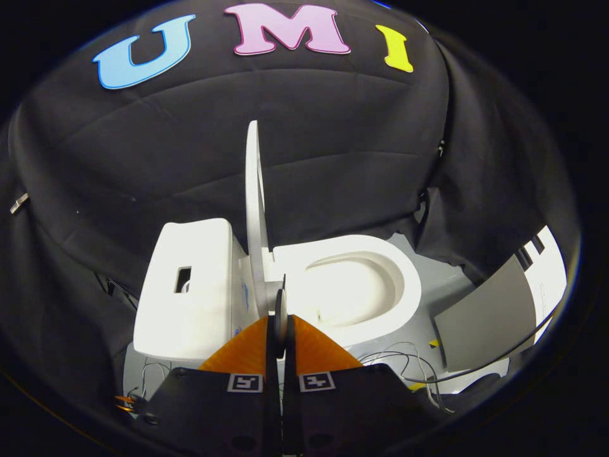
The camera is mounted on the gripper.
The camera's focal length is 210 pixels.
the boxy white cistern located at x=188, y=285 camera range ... 36 centimetres
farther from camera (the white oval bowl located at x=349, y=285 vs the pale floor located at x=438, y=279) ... the pale floor
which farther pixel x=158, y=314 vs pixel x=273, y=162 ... pixel x=273, y=162
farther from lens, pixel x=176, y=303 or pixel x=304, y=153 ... pixel x=304, y=153
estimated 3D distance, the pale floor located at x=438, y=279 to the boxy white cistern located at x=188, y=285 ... 126 centimetres
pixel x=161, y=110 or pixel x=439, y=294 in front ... pixel x=161, y=110
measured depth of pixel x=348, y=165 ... 79 centimetres
